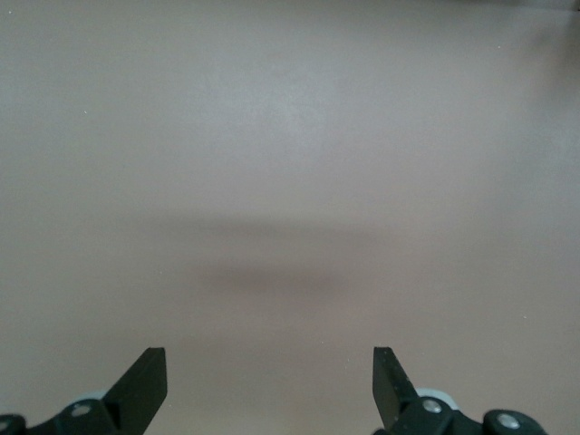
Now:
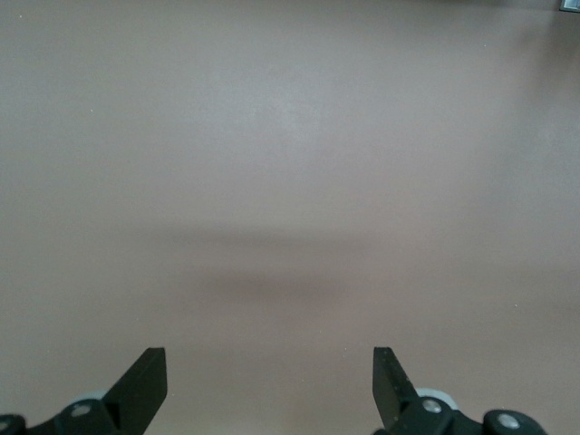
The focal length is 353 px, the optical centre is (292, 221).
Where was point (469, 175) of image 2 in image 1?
[480, 182]
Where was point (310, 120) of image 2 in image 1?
[314, 123]
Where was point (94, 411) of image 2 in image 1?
on the gripper
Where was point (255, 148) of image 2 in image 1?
[256, 152]
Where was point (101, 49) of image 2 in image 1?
[95, 47]
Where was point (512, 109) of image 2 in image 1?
[526, 114]
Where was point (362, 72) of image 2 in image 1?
[369, 73]
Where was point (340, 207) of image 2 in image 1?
[344, 215]
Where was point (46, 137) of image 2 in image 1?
[38, 139]
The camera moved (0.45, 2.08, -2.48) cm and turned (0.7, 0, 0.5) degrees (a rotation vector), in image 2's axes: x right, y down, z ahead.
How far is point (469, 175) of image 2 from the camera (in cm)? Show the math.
Same point in image 1: (480, 182)
Lens distortion: small
With the camera's turn undone = (480, 182) rotated by (-0.7, 0, -0.5) degrees = (479, 185)
Shift in x = 479 − 469 = 10 px
Pixels from centre = 479 − 292 = 187 px
Depth = (focal length × move right − pixels from centre × move ahead) / shift = (353 × 0.45 − 187 × (-2.48)) / 10 = (158.85 − (-463.76)) / 10 = 622.61 / 10 = 62.3 cm
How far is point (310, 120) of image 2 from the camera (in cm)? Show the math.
Same point in image 1: (314, 123)
Lens distortion: small
With the camera's turn undone = (314, 123) rotated by (-0.7, 0, -0.5) degrees = (313, 127)
Shift in y = 127 − 120 = 7 px, too small to triangulate
Depth ≈ 60.0 cm
